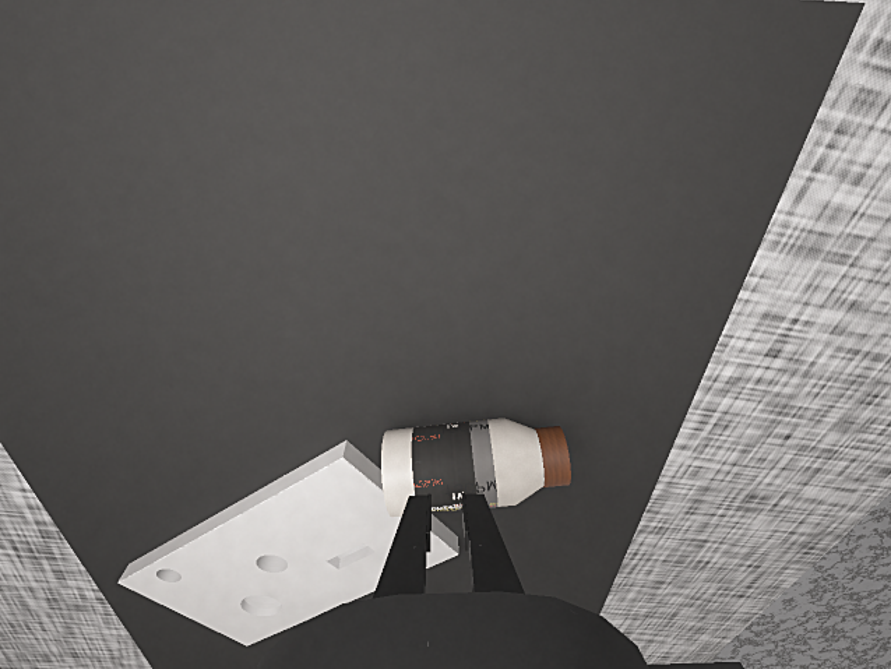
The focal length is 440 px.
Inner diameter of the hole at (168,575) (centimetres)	1.6 centimetres
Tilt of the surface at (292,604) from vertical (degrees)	90°
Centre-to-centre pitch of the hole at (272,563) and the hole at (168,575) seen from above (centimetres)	7.1 centimetres
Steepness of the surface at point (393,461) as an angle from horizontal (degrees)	62°
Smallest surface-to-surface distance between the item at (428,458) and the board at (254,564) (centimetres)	1.1 centimetres
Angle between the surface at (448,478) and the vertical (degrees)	56°
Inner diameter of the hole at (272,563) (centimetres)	2.0 centimetres
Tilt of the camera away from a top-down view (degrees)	32°
